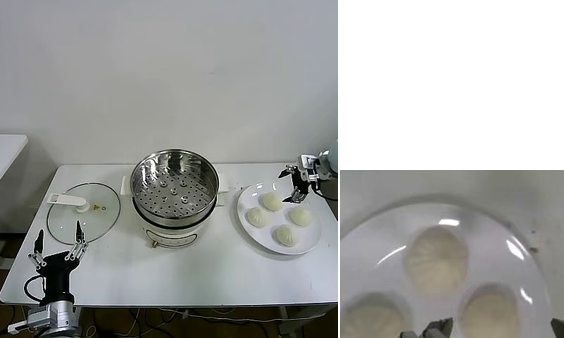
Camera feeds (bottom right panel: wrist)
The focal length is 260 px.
viewer distance to the baozi at [490, 313] (cm): 36.1
range the baozi at [490, 313] to the spot at pixel [399, 280] (cm): 13.1
3D distance between the spot at pixel [443, 301] and the spot at pixel [524, 228] (cm): 16.7
the spot at pixel [530, 200] distance from viewpoint (cm): 41.0
